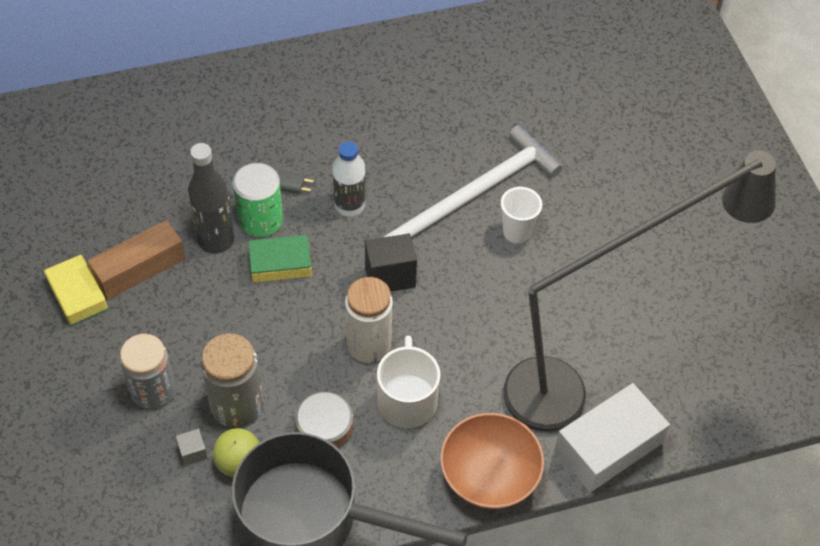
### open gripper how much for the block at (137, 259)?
Maybe 0.07 meters.

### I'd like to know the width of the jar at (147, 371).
0.07 meters wide.

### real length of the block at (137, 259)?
Probably 0.15 meters.

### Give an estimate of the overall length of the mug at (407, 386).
Roughly 0.14 meters.

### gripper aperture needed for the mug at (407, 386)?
Best guess: 0.09 meters.

